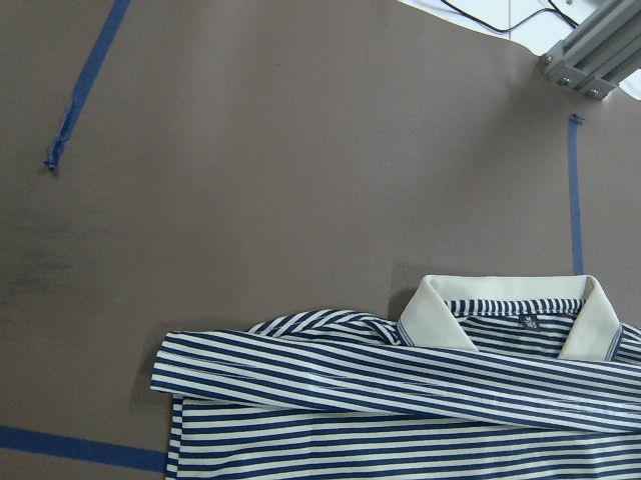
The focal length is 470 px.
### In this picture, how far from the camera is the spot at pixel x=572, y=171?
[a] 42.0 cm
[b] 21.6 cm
[a]

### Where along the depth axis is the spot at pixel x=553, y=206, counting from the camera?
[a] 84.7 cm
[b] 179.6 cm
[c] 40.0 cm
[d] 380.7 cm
[c]

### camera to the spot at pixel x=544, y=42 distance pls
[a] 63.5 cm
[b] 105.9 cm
[a]

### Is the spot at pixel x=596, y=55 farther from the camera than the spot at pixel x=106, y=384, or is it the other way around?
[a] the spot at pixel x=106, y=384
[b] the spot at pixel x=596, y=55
[b]

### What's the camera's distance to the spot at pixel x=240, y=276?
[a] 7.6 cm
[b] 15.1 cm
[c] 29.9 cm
[c]

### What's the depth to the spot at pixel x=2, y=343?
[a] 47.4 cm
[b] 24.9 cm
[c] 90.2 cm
[b]

